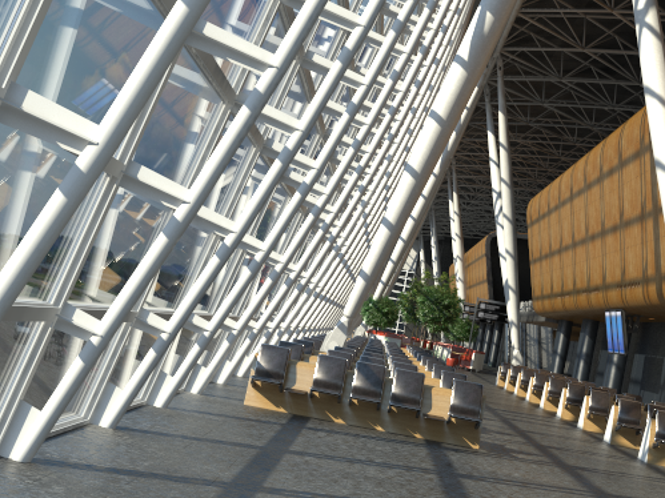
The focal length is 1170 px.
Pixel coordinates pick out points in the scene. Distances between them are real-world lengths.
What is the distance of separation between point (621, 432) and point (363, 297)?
5.65 meters

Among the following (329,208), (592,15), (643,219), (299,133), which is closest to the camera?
(299,133)

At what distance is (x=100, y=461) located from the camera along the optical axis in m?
8.87

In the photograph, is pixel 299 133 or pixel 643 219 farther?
pixel 643 219

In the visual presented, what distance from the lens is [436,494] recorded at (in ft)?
34.6

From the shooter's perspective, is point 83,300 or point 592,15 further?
point 592,15

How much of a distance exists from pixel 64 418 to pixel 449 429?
6991mm

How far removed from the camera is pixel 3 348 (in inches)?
301

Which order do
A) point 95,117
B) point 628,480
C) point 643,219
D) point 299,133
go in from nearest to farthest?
point 95,117, point 299,133, point 628,480, point 643,219

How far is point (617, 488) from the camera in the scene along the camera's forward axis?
14119 millimetres

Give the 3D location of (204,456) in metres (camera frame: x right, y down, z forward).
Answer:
(-1.13, 1.83, 10.23)

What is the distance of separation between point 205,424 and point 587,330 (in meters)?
33.8

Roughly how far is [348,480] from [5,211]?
4873mm

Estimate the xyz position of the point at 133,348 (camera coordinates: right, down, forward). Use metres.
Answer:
(-2.04, 1.02, 11.95)

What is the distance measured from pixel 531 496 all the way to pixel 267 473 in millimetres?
3196

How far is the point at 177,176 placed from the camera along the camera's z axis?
1048cm

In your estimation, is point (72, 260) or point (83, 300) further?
point (83, 300)

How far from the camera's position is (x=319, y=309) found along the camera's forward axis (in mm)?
32485

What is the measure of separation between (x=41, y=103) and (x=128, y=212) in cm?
369

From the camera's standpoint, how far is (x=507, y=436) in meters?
19.2

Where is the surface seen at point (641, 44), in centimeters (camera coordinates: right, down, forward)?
(678, -447, 2637)

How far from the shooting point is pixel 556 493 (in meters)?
12.4

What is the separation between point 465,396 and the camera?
16.0 m
